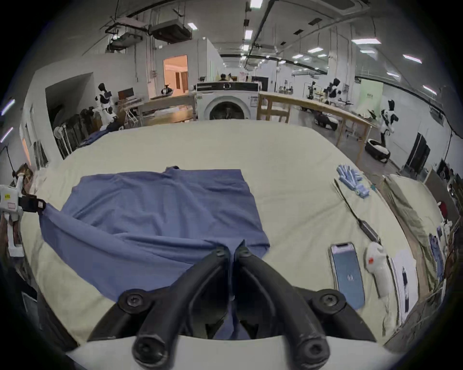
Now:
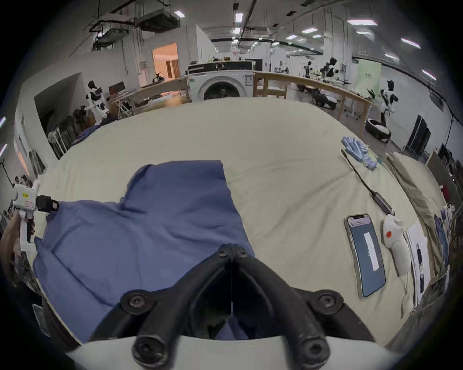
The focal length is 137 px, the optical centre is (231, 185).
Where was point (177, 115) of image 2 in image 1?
[184, 134]
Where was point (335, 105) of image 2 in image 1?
[336, 126]
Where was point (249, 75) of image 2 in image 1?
[254, 96]
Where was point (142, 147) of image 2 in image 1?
[149, 165]
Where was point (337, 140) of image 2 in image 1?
[332, 168]
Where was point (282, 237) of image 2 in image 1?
[271, 261]
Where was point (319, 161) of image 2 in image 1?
[312, 191]
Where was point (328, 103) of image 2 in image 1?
[330, 124]
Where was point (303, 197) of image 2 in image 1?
[293, 226]
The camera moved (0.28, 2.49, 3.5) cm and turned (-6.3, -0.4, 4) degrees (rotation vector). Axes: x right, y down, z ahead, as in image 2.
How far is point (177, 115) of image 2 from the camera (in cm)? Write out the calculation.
Match in image 1: (184, 134)
Lens distortion: too large to triangulate
Depth ≈ 55.8 cm
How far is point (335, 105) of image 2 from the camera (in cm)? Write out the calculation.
Match in image 1: (336, 126)
Lens distortion: too large to triangulate
Depth ≈ 263.4 cm
